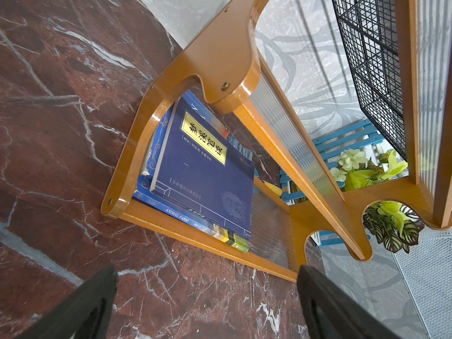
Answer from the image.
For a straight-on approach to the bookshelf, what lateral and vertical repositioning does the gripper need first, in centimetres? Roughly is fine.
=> The offset is 1 cm right and 9 cm up.
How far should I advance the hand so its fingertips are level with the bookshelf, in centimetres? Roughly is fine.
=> About 10 cm.
